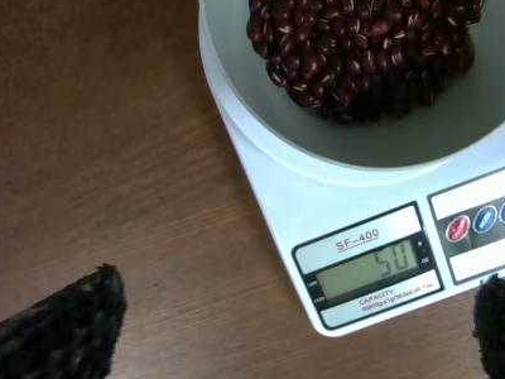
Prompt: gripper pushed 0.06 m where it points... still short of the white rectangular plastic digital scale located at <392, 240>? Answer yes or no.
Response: yes

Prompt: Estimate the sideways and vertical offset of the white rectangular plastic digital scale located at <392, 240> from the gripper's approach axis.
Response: 0.044 m to the right; 0.061 m down

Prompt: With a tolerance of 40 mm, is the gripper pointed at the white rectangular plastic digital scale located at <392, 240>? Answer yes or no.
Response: no

